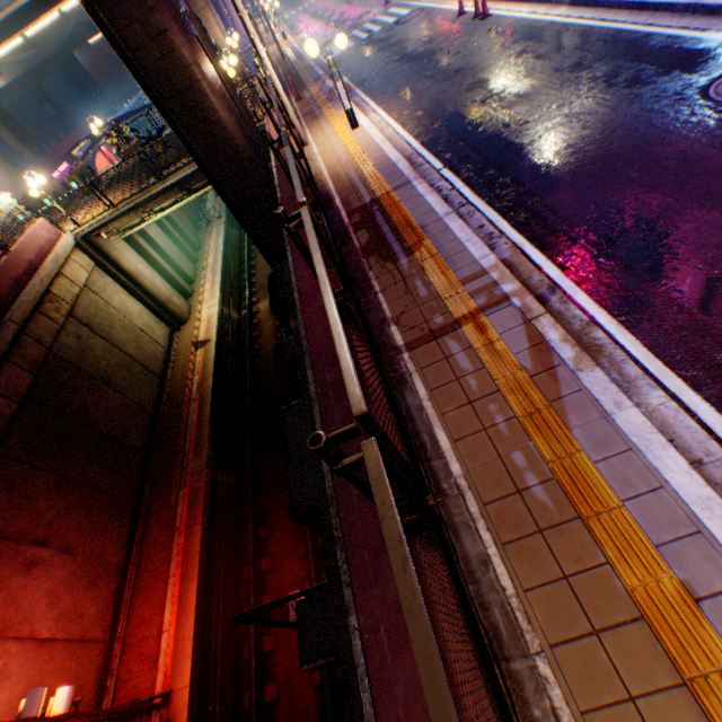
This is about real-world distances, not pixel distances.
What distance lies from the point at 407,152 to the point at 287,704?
545 inches

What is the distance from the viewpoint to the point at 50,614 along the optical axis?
923cm

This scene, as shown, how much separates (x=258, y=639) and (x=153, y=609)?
3321 millimetres

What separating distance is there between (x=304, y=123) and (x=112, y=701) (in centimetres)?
1798

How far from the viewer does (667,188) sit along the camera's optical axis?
4887mm

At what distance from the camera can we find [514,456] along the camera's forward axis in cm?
341

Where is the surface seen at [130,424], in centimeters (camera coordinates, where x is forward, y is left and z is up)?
(1414, 904, -250)

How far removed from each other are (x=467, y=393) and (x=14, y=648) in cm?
1196

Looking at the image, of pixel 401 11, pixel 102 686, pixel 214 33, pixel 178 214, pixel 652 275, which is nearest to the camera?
pixel 652 275

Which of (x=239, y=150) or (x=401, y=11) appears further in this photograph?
(x=401, y=11)

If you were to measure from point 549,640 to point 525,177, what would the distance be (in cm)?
650

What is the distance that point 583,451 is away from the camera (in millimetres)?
3211

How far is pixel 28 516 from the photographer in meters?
9.72

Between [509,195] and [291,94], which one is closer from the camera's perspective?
[509,195]

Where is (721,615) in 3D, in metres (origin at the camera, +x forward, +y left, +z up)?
(2.35, -2.35, -1.66)

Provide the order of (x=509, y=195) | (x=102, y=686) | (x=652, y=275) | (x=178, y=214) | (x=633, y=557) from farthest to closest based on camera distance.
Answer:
(x=178, y=214), (x=102, y=686), (x=509, y=195), (x=652, y=275), (x=633, y=557)

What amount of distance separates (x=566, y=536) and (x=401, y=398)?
2.03m

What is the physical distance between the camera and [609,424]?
10.7 feet

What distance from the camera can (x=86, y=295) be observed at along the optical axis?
48.9 ft

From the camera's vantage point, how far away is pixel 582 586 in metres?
2.69

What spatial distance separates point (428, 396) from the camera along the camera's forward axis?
416 cm

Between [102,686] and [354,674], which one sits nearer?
[354,674]

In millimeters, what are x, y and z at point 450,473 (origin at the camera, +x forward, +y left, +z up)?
(3539, -879, -1100)
